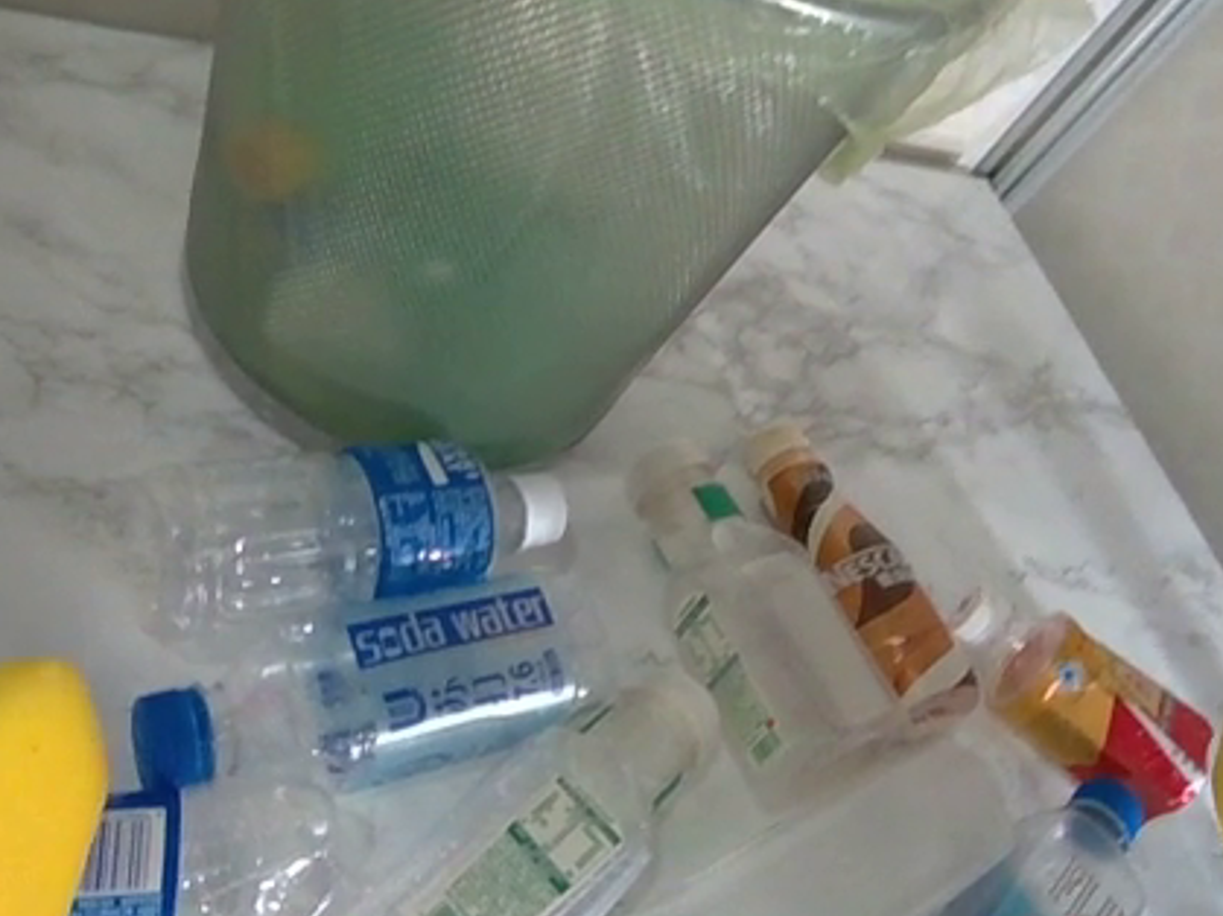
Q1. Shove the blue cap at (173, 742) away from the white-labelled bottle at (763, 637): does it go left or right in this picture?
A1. left

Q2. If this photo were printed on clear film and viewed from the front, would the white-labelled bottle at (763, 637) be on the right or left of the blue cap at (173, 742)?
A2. right

